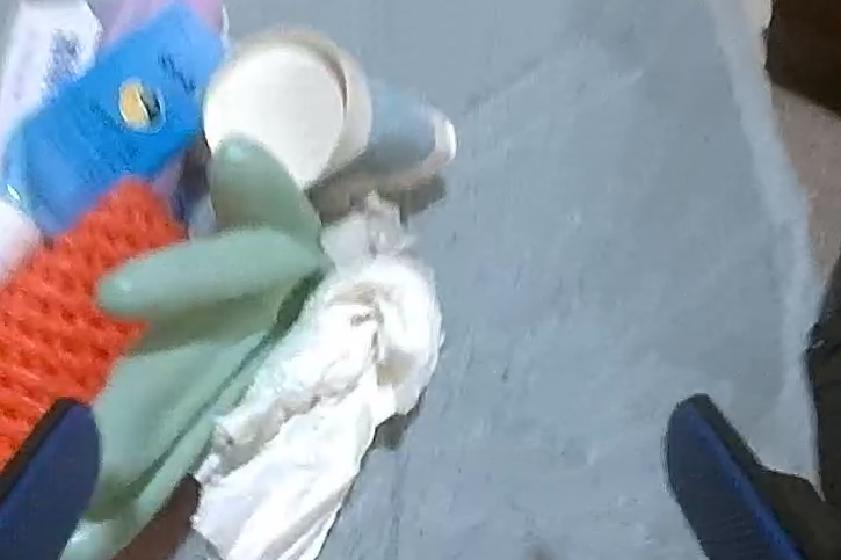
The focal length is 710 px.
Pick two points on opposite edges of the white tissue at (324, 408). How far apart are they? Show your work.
True size: about 3.4 cm
Edge pixels: (259, 371), (373, 436)
Size in the image = sqrt((373 - 259)^2 + (436 - 371)^2) = 131 px
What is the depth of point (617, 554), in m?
0.166
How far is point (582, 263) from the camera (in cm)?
24.6
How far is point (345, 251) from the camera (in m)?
0.202
